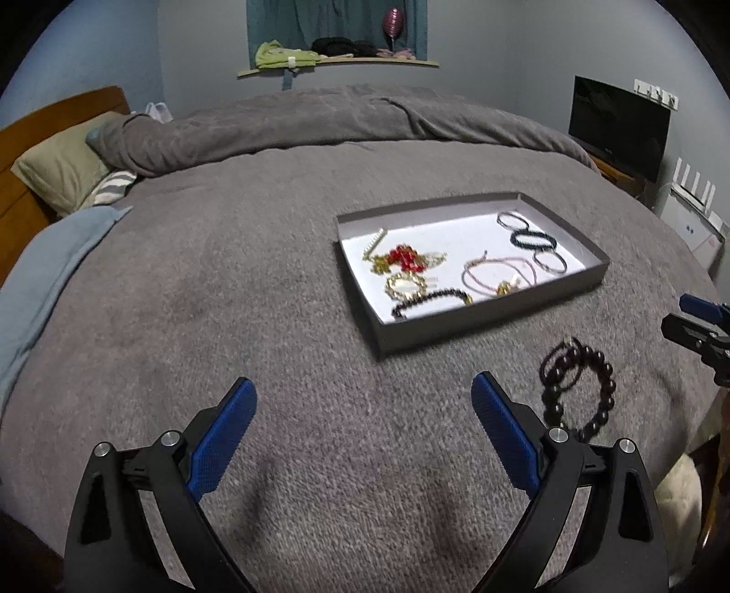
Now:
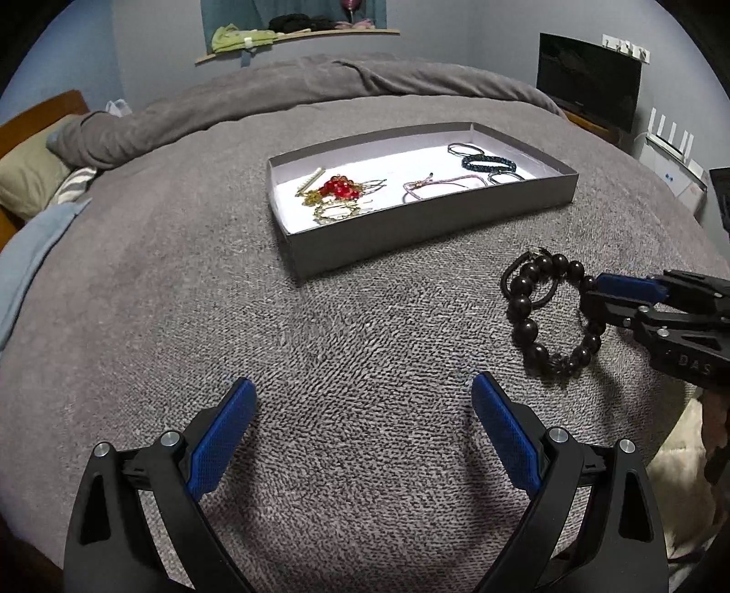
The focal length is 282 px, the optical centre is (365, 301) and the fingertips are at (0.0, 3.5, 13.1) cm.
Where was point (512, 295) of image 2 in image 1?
[547, 381]
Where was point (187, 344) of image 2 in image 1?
[282, 407]
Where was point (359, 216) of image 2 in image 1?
[431, 303]
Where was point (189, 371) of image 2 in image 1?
[289, 433]
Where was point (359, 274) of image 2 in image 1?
[431, 356]
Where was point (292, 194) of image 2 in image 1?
[360, 257]
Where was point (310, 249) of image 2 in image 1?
[395, 335]
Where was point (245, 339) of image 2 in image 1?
[338, 408]
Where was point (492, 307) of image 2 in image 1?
[531, 391]
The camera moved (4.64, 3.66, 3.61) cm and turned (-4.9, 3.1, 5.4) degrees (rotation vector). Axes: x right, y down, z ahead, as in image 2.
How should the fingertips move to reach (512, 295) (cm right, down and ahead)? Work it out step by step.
Match in image 1: (547, 381)
Lens distortion: too large to triangulate
Estimated depth ≈ 15.0 cm
Right of the camera ≈ 8.7 cm
Down from the camera ≈ -0.4 cm
From the fingertips = (right, down, depth) - fingertips = (8.7, -0.4, 15.0) - (0.0, 3.5, 13.1) = (8.7, -3.9, 1.9) cm
If I closed now, would that point be between the fingertips? no
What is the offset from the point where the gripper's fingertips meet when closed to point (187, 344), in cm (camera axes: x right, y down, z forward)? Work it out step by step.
Match in image 1: (282, 407)
Lens distortion: too large to triangulate
Estimated depth ≈ 14.4 cm
Right of the camera ≈ -10.7 cm
Down from the camera ≈ 2.6 cm
From the fingertips = (right, down, depth) - fingertips = (-10.7, 2.6, 14.4) - (0.0, 3.5, 13.1) = (-10.7, -0.9, 1.3) cm
If I closed now, would that point be between the fingertips? no
